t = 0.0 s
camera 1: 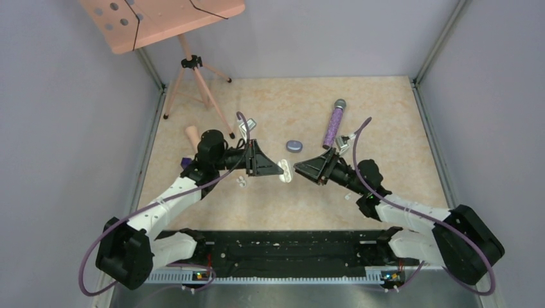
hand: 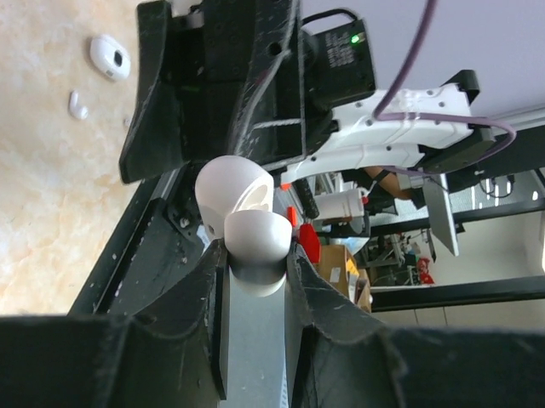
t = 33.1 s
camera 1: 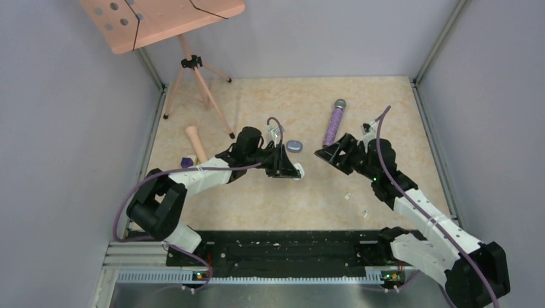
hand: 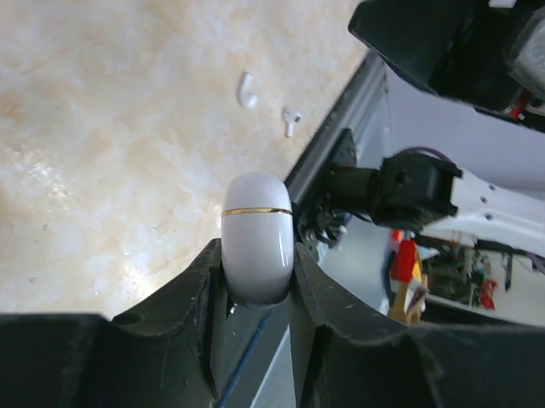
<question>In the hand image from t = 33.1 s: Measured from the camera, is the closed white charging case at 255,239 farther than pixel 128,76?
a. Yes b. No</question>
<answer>b</answer>
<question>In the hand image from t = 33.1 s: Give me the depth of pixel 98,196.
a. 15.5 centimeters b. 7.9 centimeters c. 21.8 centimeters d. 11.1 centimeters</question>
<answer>c</answer>
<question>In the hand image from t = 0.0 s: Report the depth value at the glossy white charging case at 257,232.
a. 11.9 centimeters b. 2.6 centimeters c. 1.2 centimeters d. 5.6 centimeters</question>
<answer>a</answer>
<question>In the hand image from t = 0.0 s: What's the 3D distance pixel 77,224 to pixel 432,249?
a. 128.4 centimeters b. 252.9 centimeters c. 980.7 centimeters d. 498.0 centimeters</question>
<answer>d</answer>
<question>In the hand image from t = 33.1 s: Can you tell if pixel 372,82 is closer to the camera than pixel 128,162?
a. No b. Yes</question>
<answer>a</answer>
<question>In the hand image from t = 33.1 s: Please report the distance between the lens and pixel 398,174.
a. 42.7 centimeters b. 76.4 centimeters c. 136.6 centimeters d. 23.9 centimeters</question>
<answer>a</answer>
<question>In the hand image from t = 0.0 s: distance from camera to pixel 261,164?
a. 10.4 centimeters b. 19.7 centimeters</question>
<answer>b</answer>
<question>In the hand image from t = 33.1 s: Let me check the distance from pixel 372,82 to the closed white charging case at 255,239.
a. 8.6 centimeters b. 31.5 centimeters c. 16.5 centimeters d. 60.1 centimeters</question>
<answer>d</answer>
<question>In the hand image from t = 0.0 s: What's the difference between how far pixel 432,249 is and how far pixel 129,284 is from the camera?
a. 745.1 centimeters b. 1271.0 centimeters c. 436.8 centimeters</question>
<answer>c</answer>
